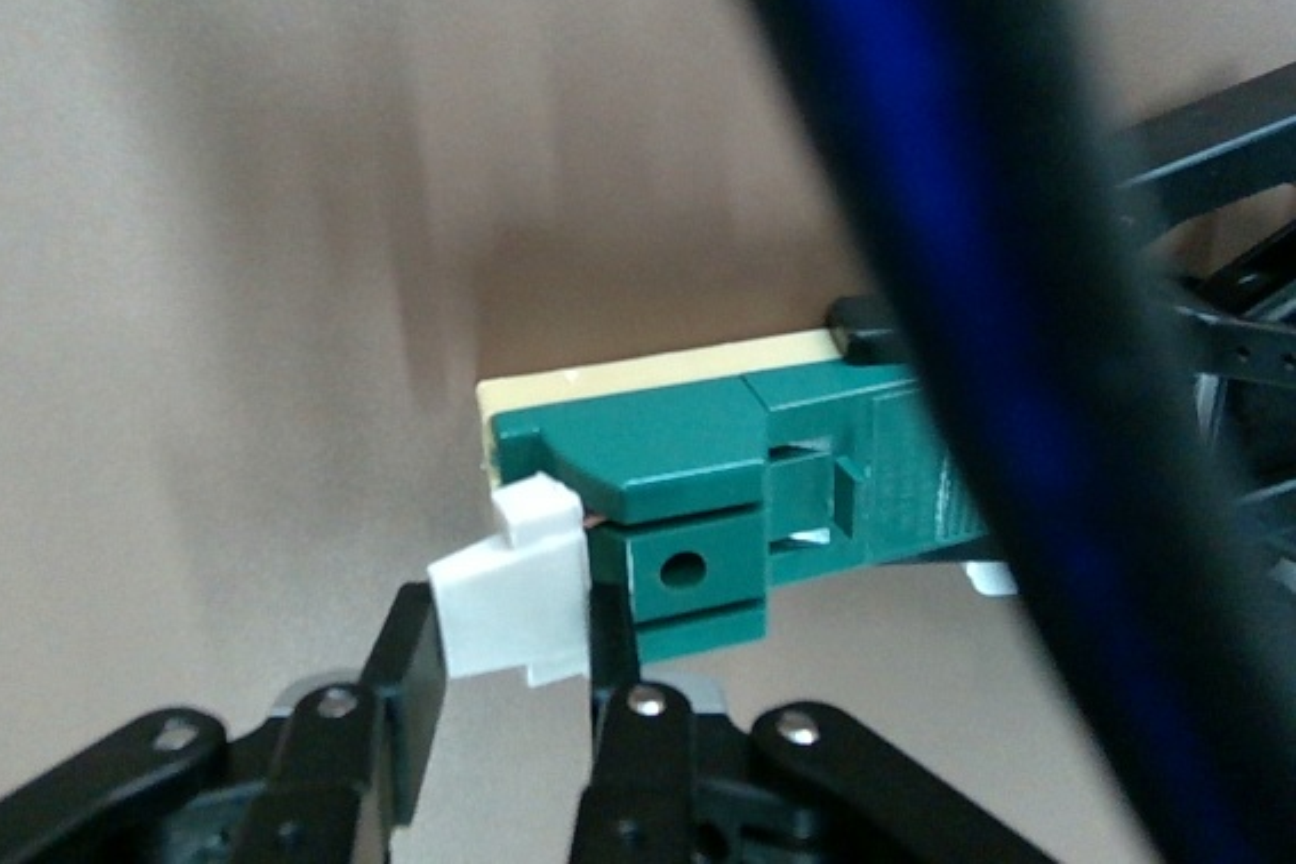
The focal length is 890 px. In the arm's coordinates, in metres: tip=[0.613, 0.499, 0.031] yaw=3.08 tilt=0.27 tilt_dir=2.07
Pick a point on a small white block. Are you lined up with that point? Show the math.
Small white block: at (510, 584)
Where the gripper would land: (511, 640)
Offset right in the image ≈ -0.001 m
Offset up in the image ≈ 0.019 m
Image right, in the arm's axes = (cos(yaw), sin(yaw)) = (cos(3.08), sin(3.08)) = (-0.998, 0.062)
Image up, in the arm's axes = (-sin(yaw), cos(yaw)) = (-0.062, -0.998)
Move = offset right × image right + offset up × image up = -0.001 × (-0.998, 0.062) + 0.019 × (-0.062, -0.998) = (0.000, -0.019) m
New position = tip + move = (0.613, 0.499) + (0.000, -0.019) = (0.613, 0.480) m
Distance to move = √(0.000² + (-0.019)²) = 0.019 m
Lined up (within 0.02 m)? 0.019 < 0.02, so yes
